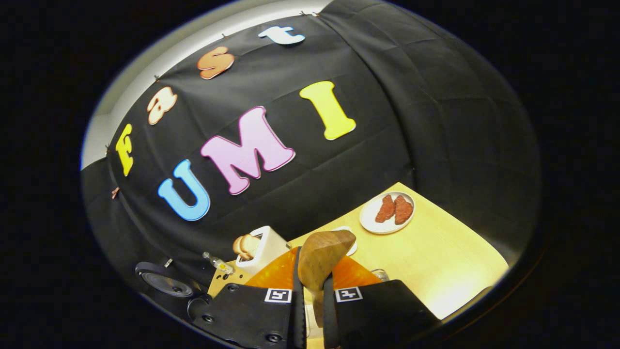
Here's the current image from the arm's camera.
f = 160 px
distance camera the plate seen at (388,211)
49.9 centimeters

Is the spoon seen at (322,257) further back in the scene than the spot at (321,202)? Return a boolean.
false

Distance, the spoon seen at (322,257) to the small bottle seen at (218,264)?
77.9 centimeters

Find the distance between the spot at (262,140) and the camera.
62.7 centimeters

